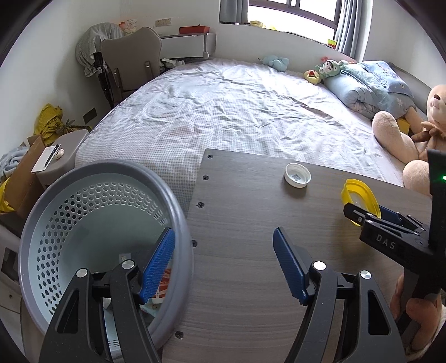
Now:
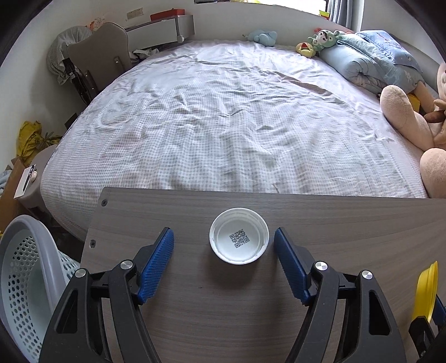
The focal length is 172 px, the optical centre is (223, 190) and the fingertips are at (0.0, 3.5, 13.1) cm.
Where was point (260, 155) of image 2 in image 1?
[285, 154]
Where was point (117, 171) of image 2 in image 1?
[178, 152]
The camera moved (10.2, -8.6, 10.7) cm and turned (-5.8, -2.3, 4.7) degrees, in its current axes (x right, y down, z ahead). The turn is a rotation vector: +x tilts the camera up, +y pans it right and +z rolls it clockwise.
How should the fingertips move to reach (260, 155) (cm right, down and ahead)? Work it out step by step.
Same point in image 1: (285, 154)
Lens distortion: too large to triangulate
Depth ≈ 29.0 cm
Right of the camera ≈ 6.4 cm
Down from the camera ≈ -6.0 cm
From the fingertips = (right, down, depth) − fingertips = (6.4, -6.0, 29.0) − (0.0, 3.5, 13.1) = (6.4, -9.5, 15.9) cm
Between the fingers? no
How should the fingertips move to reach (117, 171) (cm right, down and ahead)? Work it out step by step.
Same point in image 1: (178, 152)
Lens distortion: too large to triangulate
Depth ≈ 28.4 cm
Right of the camera ≈ -20.5 cm
Down from the camera ≈ -3.8 cm
From the fingertips = (right, down, depth) − fingertips = (-20.5, -3.8, 28.4) − (0.0, 3.5, 13.1) = (-20.5, -7.3, 15.3) cm
Between the fingers? no
